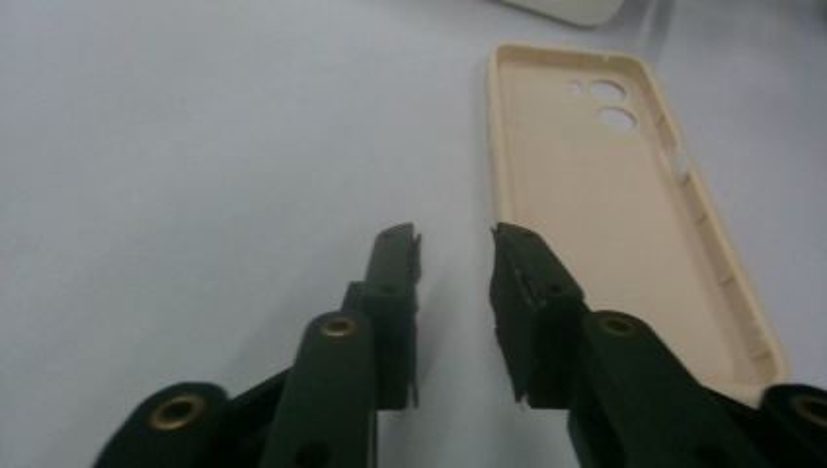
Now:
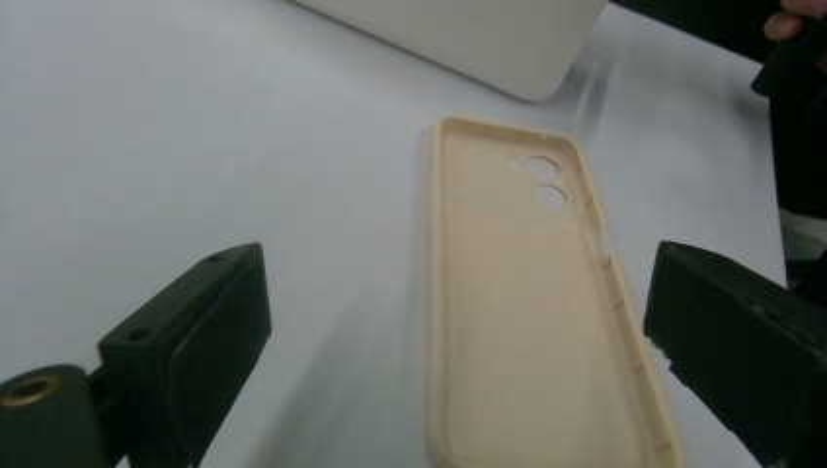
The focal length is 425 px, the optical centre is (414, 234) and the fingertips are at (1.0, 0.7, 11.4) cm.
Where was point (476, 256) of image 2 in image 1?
[543, 178]
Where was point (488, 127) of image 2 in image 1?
[546, 53]
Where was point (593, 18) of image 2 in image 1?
out of view
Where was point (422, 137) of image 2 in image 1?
[476, 69]
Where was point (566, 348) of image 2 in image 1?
[645, 263]
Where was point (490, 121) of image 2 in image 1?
[548, 46]
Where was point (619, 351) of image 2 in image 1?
[704, 266]
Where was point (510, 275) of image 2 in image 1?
[579, 196]
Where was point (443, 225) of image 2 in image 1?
[506, 149]
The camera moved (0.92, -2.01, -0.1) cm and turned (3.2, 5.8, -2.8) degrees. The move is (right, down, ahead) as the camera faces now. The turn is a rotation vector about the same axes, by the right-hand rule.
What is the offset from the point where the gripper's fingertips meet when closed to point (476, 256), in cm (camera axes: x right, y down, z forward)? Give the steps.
In image 1: (543, 178)
Lens distortion: small
Without the rotation = (543, 178) rotated by (-3.2, -5.8, 2.8) degrees = (499, 208)
Shift in y = 208 - 256 = -48 px
Pixels from centre = 208 - 234 = -26 px
Depth = (focal length * move down - pixels from centre * move ahead) / shift = (425 * (-2.01) - (-26) * (-0.1)) / (-48) = (-854.25 - 2.6) / (-48) = -856.85 / (-48) = 17.9 cm
Right of the camera = (x - centre x) * depth / focal length = (476 - 414) * 17.9 / 425 = 2.6 cm
Down from the camera = (y - centre y) * depth / focal length = (256 - 234) * 17.9 / 425 = 0.9 cm
From the fingertips = (right, down, depth) - fingertips = (2.6, 0.9, 17.9) - (1.0, 0.7, 11.4) = (1.6, 0.2, 6.5) cm
Between the fingers? no
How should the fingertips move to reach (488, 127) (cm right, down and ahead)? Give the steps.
In image 1: (546, 53)
Lens distortion: small
Without the rotation = (546, 53) rotated by (-3.2, -5.8, 2.8) degrees = (506, 90)
Shift in y = 90 - 127 = -37 px
Pixels from centre = 90 - 234 = -144 px
Depth = (focal length * move down - pixels from centre * move ahead) / shift = (425 * (-2.01) - (-144) * (-0.1)) / (-37) = (-854.25 - 14.4) / (-37) = -868.65 / (-37) = 23.5 cm
Right of the camera = (x - centre x) * depth / focal length = (488 - 414) * 23.5 / 425 = 4.1 cm
Down from the camera = (y - centre y) * depth / focal length = (127 - 234) * 23.5 / 425 = -5.9 cm
From the fingertips = (right, down, depth) - fingertips = (4.1, -5.9, 23.5) - (1.0, 0.7, 11.4) = (3.1, -6.6, 12.1) cm
Between the fingers? no
